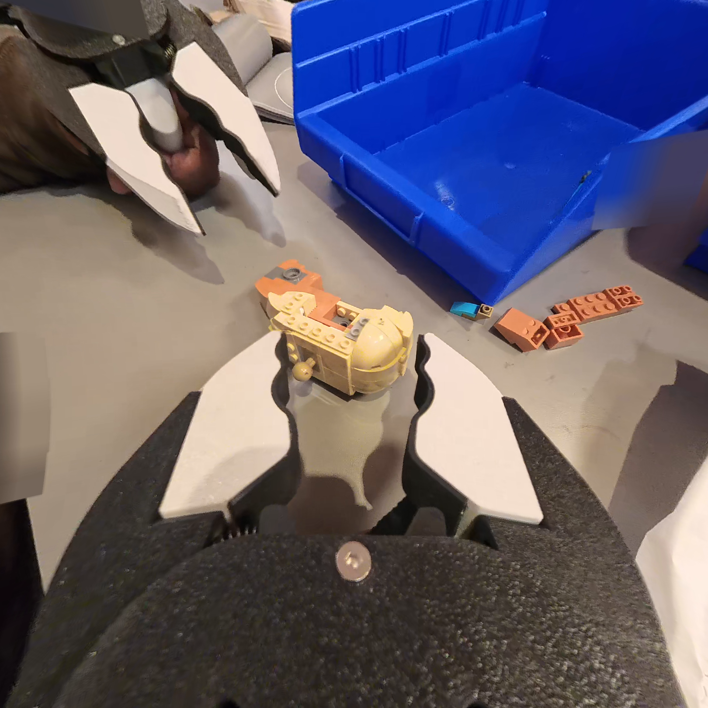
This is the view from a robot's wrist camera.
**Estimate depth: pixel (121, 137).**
6.3 in

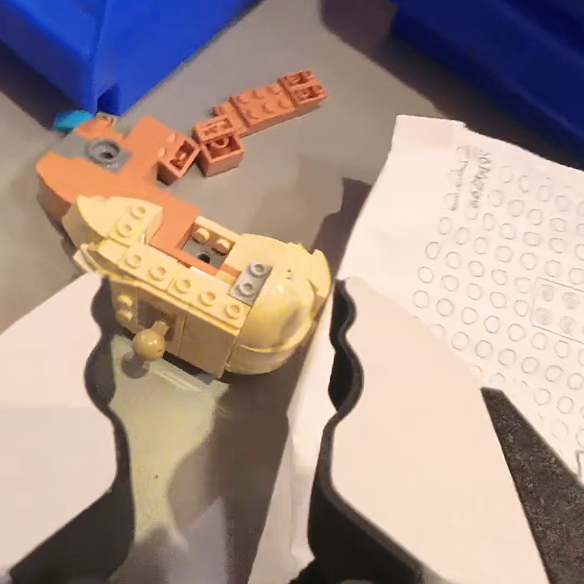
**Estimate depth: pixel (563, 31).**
8.6 in

